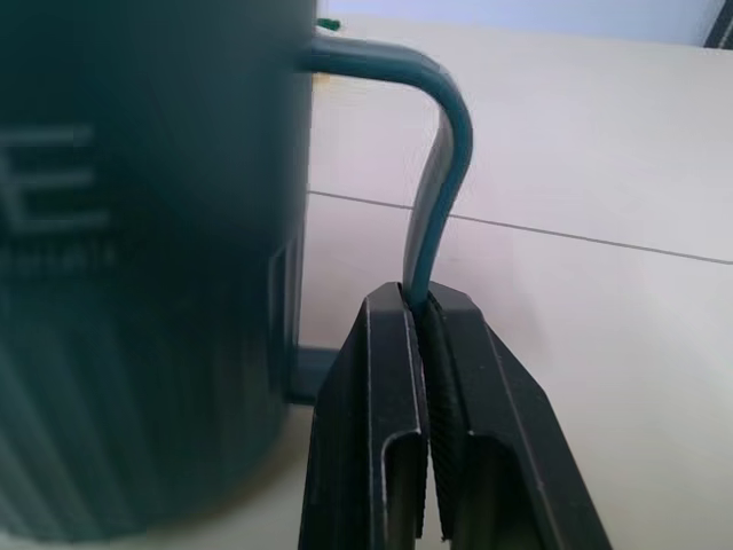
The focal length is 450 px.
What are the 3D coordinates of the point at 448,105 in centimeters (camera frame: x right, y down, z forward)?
(1.3, -2.4, 6.5)

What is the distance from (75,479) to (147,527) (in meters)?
0.022

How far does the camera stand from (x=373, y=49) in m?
0.063

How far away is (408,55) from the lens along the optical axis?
6.3 centimetres

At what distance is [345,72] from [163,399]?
58mm

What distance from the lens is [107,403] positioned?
6.9cm

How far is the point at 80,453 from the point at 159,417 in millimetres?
13

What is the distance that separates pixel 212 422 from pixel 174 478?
15mm

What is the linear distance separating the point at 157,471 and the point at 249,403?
0.78 inches

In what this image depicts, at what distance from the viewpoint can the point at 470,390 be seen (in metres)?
0.062

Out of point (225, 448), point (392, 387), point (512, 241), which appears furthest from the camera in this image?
point (512, 241)

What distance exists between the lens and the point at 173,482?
8.4cm

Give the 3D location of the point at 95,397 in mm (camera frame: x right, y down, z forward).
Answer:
(-40, 18, 67)

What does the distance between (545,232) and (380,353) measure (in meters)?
0.152

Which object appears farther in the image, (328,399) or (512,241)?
(512,241)

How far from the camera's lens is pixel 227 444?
8.5 centimetres

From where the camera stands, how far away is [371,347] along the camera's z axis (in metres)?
0.067

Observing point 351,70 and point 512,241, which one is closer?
point 351,70

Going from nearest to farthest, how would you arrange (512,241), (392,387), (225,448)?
(392,387), (225,448), (512,241)

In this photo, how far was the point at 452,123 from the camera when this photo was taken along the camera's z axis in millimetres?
66

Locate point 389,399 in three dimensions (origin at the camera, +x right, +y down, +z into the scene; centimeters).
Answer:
(0.4, 1.7, 6.1)

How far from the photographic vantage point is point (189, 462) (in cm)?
8.2

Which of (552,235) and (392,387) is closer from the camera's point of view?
(392,387)
